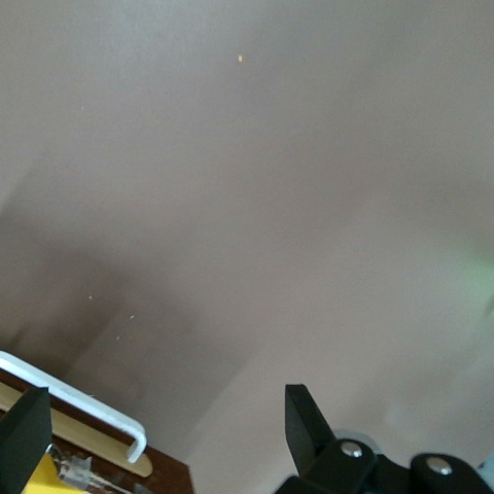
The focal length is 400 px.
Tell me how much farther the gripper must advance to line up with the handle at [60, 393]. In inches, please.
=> 6.3
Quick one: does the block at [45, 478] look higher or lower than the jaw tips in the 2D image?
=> Lower
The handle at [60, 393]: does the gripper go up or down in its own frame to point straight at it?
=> down
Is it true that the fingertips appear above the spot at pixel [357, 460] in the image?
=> Yes
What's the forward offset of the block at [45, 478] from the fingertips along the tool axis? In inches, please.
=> 5.3
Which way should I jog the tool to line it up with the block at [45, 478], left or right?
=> left
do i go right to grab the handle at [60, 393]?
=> No
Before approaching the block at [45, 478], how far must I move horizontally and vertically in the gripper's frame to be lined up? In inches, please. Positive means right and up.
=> -4.2, -5.4
